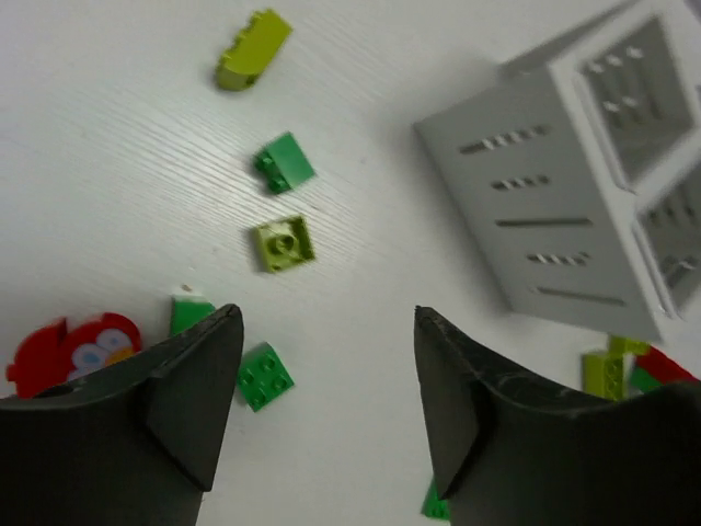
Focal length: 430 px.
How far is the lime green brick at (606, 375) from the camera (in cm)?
43.0
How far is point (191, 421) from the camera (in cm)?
10.0
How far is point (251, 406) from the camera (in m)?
0.28
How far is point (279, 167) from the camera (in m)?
0.26
